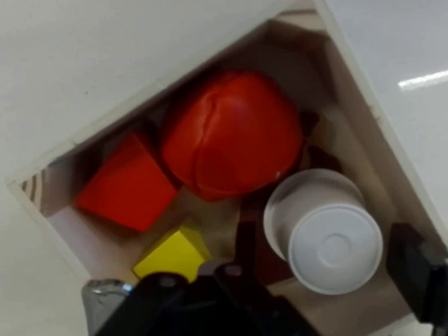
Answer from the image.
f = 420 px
- Based on the image, is the red block at (129,184) less than 70 millimetres across? Write 1 for yes and 0 for no.
- 1
- which way does the pod need to move to get to the red block at (129,184)? left or right?
- left
- The yellow block at (178,252) is the destination. Which way should the box at (386,128) be pushed: left or right?
- left
- Does the red block at (129,184) need to move down or up in the image so that it reaches the yellow block at (178,252)?
- down
- To reach the box at (386,128), which vertical direction in the picture must the yellow block at (178,252) travel?
- up
- Is the red block at (129,184) located up or down from the pod, as seen in the picture?
- up
